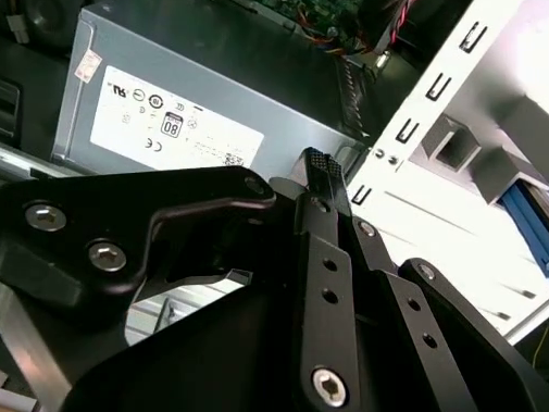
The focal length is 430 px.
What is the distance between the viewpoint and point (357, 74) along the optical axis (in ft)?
0.999

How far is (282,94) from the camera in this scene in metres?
0.208

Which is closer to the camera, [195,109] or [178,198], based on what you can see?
[178,198]

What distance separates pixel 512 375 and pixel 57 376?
0.087 m

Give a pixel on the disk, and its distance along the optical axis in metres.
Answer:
(545, 242), 0.290 metres

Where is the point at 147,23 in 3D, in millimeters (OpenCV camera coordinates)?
(-59, -85, 200)

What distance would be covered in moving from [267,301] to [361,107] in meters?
0.186

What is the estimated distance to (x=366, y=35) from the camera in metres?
0.215

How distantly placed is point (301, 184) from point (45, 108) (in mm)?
215

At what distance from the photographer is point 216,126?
0.207m

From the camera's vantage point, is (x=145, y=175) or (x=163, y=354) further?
(x=145, y=175)

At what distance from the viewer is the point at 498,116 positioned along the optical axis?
347 millimetres

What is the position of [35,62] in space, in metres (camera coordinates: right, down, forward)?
(-0.177, -0.106, 0.322)

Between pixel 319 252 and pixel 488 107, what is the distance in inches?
12.24

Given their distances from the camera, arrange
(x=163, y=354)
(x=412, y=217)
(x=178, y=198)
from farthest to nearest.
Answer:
(x=412, y=217) → (x=178, y=198) → (x=163, y=354)

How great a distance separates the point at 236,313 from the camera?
0.081 meters

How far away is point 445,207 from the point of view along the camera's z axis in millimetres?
406

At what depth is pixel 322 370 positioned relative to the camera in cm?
6.6
